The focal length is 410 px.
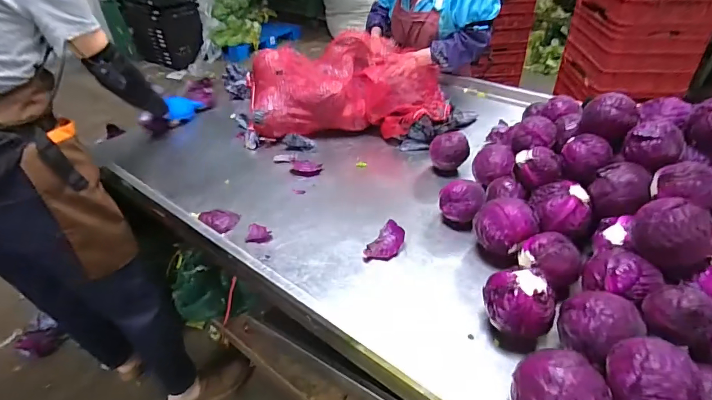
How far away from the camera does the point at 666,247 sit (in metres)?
0.610

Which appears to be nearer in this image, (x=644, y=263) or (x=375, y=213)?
(x=644, y=263)

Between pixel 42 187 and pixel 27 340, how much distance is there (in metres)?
1.017

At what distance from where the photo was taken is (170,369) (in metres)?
1.256

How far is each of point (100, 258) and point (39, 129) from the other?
13.39 inches

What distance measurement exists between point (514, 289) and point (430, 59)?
1023 mm

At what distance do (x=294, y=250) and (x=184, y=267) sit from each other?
1.399ft

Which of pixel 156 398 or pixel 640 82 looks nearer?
pixel 156 398

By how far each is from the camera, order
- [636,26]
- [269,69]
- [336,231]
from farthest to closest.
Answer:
[636,26]
[269,69]
[336,231]

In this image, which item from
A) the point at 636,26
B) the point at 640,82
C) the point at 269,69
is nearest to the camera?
the point at 269,69

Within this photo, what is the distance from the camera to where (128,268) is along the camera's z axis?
108.2 cm

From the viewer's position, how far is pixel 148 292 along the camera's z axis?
44.18 inches

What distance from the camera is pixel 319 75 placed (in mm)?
1262

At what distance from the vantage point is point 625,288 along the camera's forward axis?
0.635 m

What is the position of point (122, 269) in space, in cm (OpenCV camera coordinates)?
(-60.5, 18.0, 107.1)

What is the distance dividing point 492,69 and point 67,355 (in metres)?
2.438

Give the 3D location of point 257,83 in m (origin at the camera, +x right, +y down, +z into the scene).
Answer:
(-0.297, -0.353, 1.245)

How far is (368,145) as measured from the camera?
1189 mm

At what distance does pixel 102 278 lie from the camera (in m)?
1.053

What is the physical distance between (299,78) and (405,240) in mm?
637

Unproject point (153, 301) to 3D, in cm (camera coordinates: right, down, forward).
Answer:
(-55.7, 27.9, 113.6)

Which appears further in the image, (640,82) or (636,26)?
(640,82)

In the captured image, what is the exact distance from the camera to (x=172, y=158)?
3.755 ft
